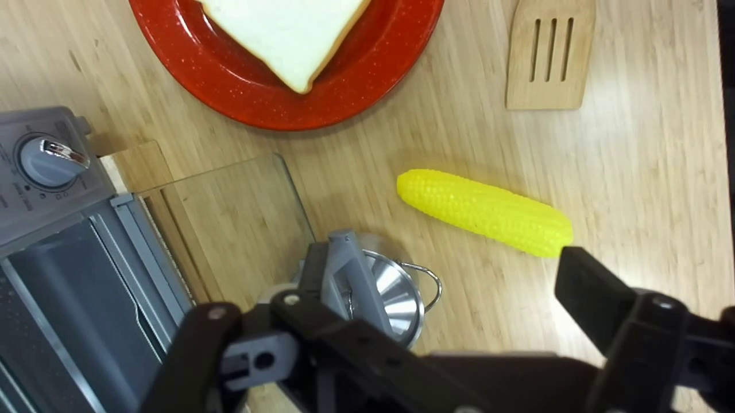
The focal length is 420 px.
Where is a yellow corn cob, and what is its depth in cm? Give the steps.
Position in the image: (485, 213)
Edge pixels: (398, 176), (572, 242)
Size in the image = sqrt((572 - 398)^2 + (242 - 176)^2) = 186 px
Physical size ≈ 15.3 cm
Distance from the camera = focal length * physical size / size in the image = 420 * 15.3 / 186 = 34.5 cm
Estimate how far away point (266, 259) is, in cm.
43.7
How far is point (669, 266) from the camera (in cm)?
38.3
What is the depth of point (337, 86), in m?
0.35
